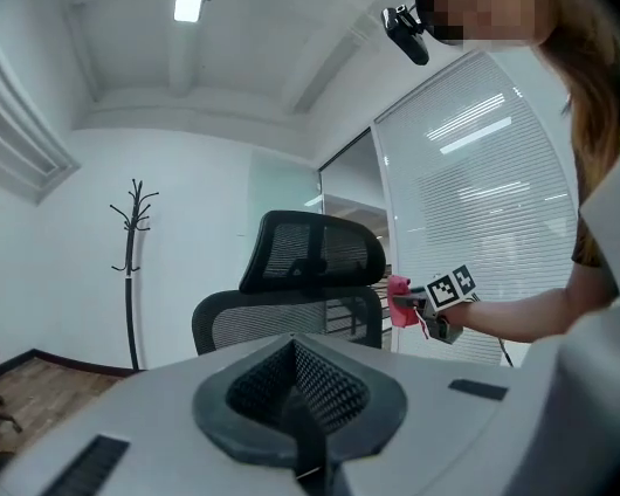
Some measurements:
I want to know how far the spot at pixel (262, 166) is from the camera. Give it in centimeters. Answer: 174.5 cm
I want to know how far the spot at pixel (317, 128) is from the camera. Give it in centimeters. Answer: 209.0 cm
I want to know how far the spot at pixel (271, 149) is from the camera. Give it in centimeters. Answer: 187.7 cm
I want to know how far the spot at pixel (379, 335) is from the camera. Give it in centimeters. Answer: 52.7 cm
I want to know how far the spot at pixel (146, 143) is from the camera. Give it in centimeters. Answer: 115.4 cm
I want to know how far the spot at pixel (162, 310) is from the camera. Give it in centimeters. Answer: 116.7 cm
